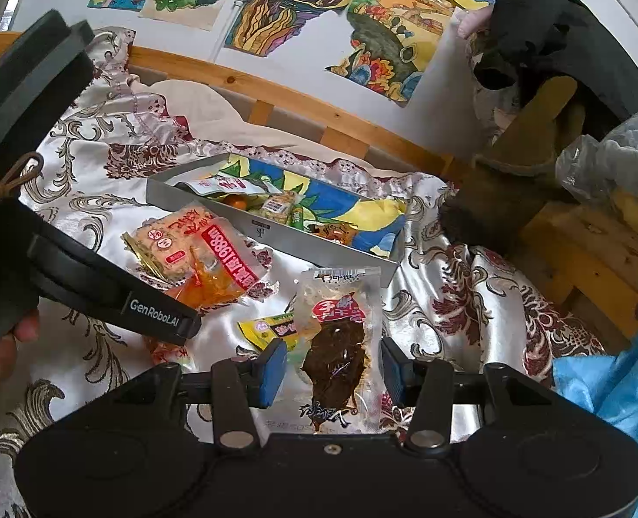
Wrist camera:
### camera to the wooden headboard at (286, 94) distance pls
72 cm

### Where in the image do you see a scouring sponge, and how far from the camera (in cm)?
no scouring sponge visible

